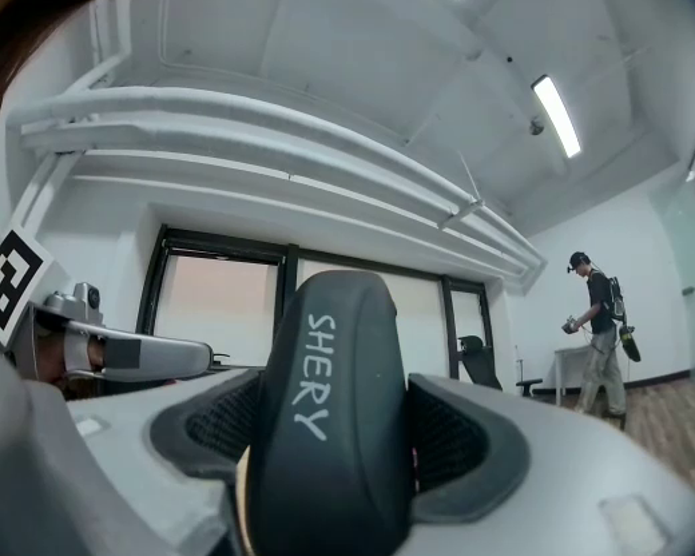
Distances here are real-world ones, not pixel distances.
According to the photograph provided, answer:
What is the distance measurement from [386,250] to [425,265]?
22.51 inches

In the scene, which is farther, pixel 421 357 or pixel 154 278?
pixel 421 357

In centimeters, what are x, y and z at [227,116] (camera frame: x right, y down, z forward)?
(-51.9, -71.7, 65.7)

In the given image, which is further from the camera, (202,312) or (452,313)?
(452,313)

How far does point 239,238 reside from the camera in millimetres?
1277

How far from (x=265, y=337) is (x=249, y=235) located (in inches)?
27.54

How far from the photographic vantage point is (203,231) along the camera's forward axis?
1161 millimetres

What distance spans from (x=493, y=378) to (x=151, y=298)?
8.878ft

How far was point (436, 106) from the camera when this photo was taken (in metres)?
1.675

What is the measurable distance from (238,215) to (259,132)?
48.7 centimetres

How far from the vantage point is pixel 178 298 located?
1.038 metres

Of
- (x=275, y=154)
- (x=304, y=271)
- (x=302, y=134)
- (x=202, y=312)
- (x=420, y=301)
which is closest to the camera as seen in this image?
(x=302, y=134)

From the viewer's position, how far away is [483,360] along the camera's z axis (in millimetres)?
1616

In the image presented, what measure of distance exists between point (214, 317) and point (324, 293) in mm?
1348

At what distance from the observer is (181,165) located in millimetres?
863

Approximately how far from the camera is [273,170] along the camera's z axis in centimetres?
104.2

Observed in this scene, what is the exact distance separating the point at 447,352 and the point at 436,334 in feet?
0.833

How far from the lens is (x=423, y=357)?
185.2cm

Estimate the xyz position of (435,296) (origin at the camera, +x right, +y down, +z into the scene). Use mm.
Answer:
(971, 201, 2153)

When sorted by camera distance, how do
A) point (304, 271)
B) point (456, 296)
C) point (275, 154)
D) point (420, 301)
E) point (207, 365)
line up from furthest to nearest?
point (456, 296)
point (420, 301)
point (304, 271)
point (275, 154)
point (207, 365)

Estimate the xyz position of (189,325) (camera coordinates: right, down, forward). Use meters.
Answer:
(-0.984, 0.303, 1.033)

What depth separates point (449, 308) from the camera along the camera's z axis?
6.848 ft

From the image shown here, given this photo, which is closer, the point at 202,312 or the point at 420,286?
the point at 202,312
